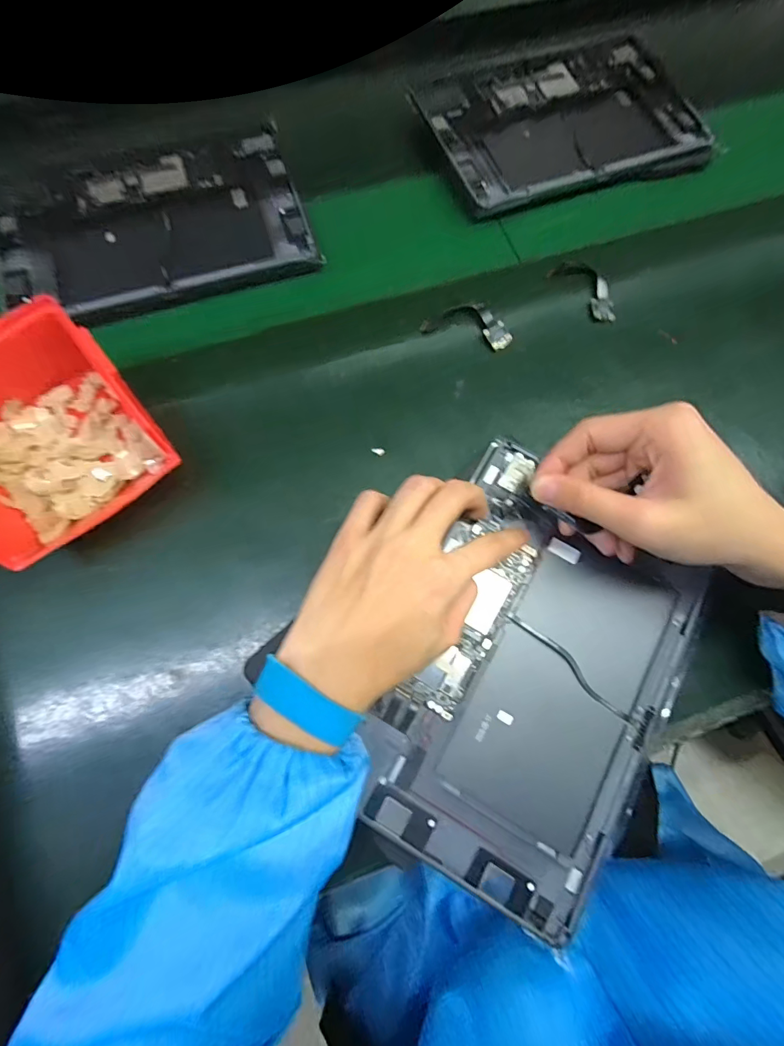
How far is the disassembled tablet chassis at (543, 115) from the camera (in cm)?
42.5
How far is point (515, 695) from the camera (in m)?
0.273
